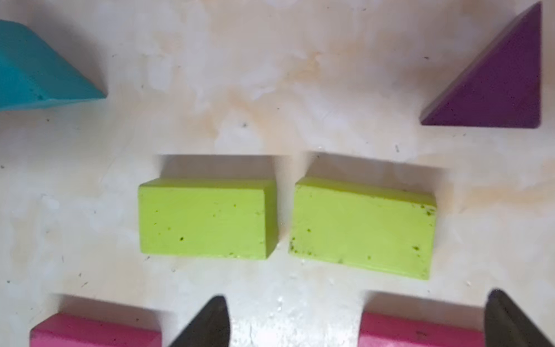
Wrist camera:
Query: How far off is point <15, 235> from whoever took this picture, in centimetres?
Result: Roughly 23.4cm.
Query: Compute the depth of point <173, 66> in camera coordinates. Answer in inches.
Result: About 7.4in.
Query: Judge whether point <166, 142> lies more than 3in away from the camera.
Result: yes
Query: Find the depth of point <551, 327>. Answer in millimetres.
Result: 152mm.
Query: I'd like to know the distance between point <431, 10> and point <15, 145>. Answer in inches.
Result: About 8.6in.
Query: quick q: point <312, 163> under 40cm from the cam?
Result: yes
